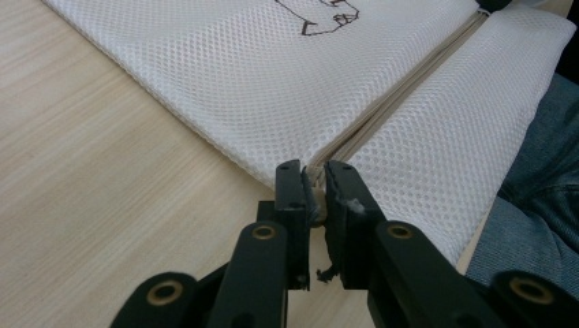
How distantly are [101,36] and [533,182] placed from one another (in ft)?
1.334

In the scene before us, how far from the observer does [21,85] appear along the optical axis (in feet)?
0.537

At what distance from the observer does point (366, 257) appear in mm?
78

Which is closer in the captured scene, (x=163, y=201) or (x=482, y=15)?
(x=163, y=201)

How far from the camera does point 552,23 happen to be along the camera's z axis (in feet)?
0.826

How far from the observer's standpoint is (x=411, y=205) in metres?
0.144

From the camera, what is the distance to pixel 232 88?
0.187m

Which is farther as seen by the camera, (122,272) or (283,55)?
(283,55)

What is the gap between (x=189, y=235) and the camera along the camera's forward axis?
0.465 feet

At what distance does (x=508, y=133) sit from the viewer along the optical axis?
18.7 cm

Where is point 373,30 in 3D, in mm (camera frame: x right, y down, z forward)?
(67, -106, 235)

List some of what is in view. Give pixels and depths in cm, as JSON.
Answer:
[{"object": "zipper", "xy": [402, 96], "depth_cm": 19.4}]

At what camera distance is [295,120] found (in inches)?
7.00

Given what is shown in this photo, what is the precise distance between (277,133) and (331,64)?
0.238 ft

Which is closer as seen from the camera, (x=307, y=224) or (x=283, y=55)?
(x=307, y=224)

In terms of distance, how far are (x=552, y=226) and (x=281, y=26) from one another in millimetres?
283

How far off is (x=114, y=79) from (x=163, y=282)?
0.521ft

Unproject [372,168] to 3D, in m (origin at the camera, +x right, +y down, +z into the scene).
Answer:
(0.042, 0.002, 0.149)
